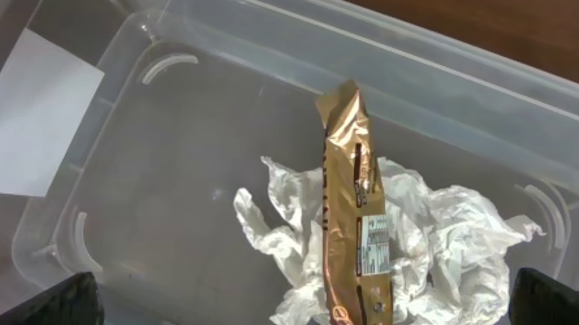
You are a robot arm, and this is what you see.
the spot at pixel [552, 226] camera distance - 24 cm
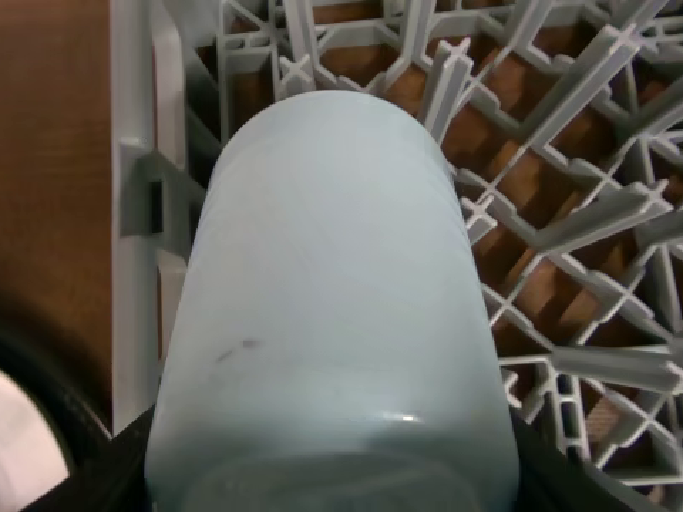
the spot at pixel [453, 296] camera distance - 8 cm
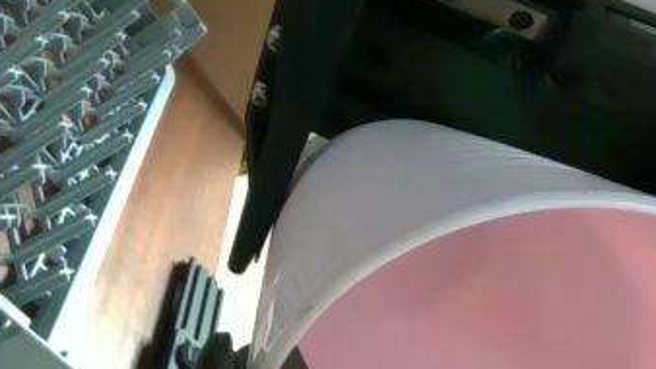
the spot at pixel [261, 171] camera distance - 14 cm
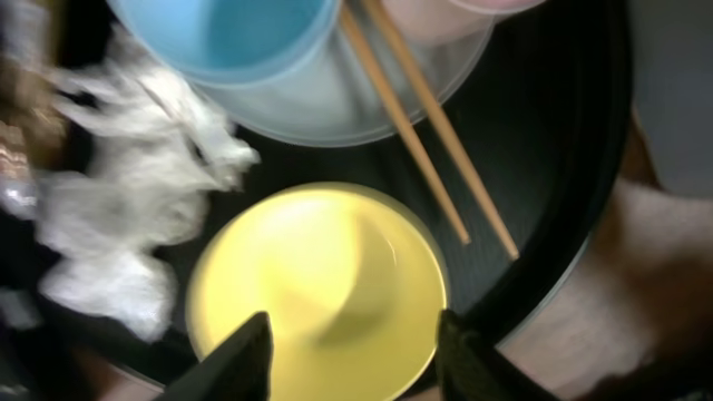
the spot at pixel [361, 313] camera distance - 22 cm
